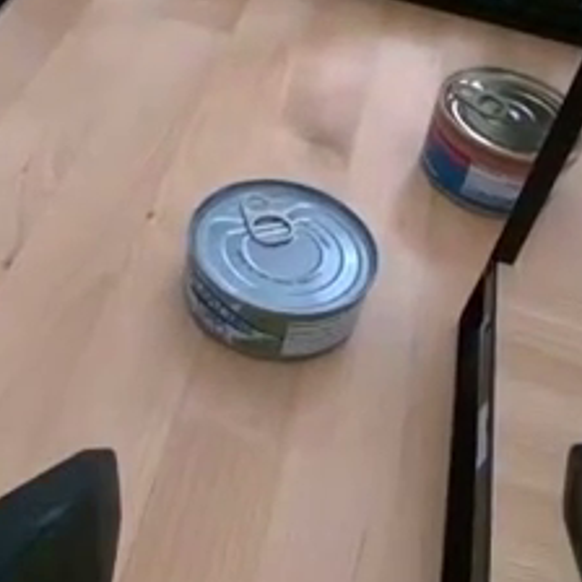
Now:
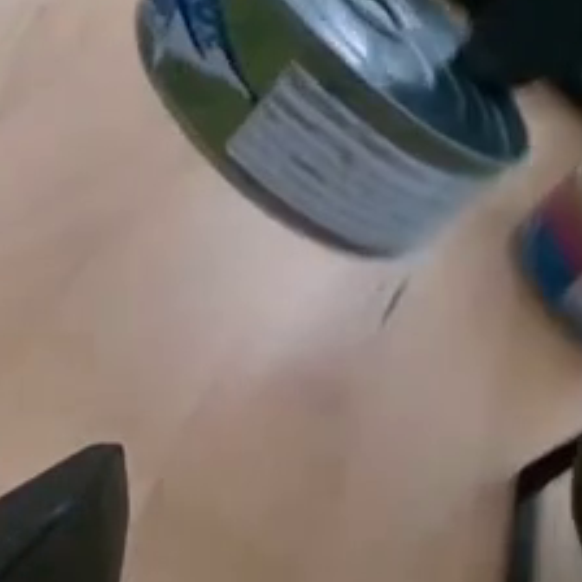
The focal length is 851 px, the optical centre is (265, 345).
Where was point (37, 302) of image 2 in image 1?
[75, 347]
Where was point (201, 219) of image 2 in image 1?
[166, 253]
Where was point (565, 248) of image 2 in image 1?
[451, 157]
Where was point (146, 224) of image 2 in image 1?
[130, 273]
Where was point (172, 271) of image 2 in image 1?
[155, 295]
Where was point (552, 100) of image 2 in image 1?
[454, 20]
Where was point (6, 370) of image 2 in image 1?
[67, 391]
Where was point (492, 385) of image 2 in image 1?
[416, 277]
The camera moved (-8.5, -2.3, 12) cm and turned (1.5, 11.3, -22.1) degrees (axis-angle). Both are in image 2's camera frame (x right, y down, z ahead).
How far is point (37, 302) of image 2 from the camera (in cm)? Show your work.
Same point in image 1: (75, 347)
Lens distortion: small
Corrected for the turn = (75, 347) rotated by (-1.5, -11.3, 22.1) degrees = (-97, 260)
Disparity in x = -97 - 37 = -134 px
Pixels from centre = -97 - 265 = -362 px
Depth = (focal length × move right - pixels from centre × move ahead) / disparity = (851 × (-8.5) - (-362) × 12) / (-134) = (-7233.5 - (-4344)) / (-134) = -2889.5 / (-134) = 21.6 cm
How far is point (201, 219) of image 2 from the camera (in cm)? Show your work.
Same point in image 1: (166, 253)
Lens distortion: small
Corrected for the turn = (166, 253) rotated by (-1.5, -11.3, 22.1) degrees = (35, 208)
Disparity in x = 35 - 201 = -166 px
Pixels from centre = 35 - 265 = -230 px
Depth = (focal length × move right - pixels from centre × move ahead) / disparity = (851 × (-8.5) - (-230) × 12) / (-166) = (-7233.5 - (-2760)) / (-166) = -4473.5 / (-166) = 26.9 cm
